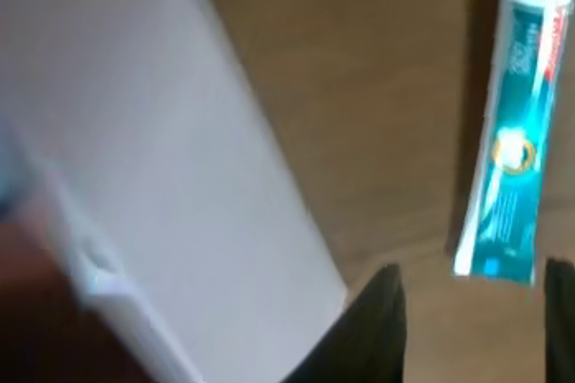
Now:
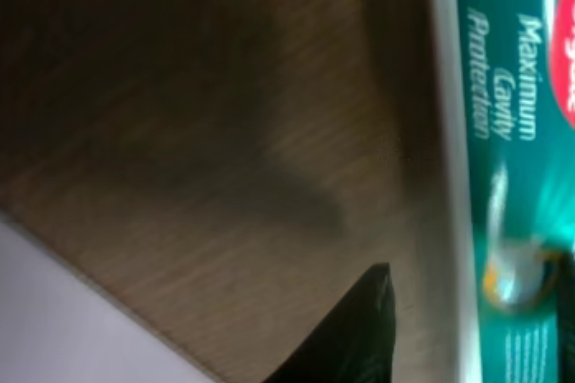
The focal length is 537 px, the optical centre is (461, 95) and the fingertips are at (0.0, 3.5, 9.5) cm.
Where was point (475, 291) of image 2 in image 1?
[487, 152]
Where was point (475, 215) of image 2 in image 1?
[497, 111]
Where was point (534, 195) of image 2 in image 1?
[526, 109]
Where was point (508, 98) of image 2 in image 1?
[521, 54]
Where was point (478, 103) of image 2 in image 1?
[509, 55]
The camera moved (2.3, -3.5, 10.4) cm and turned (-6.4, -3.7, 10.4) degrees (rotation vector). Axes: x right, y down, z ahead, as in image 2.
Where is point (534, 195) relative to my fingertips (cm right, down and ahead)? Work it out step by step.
Same point in image 1: (526, 109)
Lens distortion: small
Without the rotation = (526, 109) rotated by (6.4, 3.7, -10.4) degrees = (558, 34)
Disparity in y = 34 - 195 = -161 px
Pixels from centre = 34 - 95 = -61 px
Depth = (focal length · move down - pixels from centre · move ahead) / disparity = (537 · (-3.5) - (-61) · 10.4) / (-161) = (-1879.5 - (-634.4)) / (-161) = -1245.1 / (-161) = 7.7 cm
Right of the camera = (x - centre x) · depth / focal length = (534 - 461) · 7.7 / 537 = 1.0 cm
Down from the camera = (y - centre y) · depth / focal length = (195 - 95) · 7.7 / 537 = 1.4 cm
From the fingertips = (right, down, depth) - fingertips = (1.0, 1.4, 7.7) - (0.0, 3.5, 9.5) = (1.0, -2.1, -1.8) cm
Between the fingers? no
